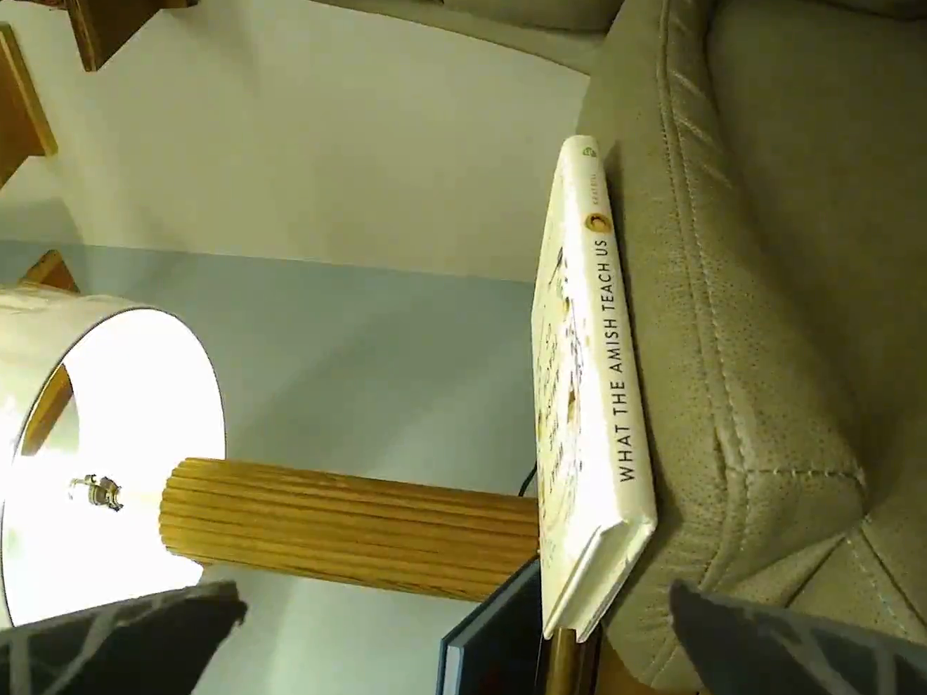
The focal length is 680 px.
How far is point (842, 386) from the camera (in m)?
0.200
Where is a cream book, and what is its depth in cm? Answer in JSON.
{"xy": [596, 490], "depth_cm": 21.0}
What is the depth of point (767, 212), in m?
0.270
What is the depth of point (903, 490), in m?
0.191
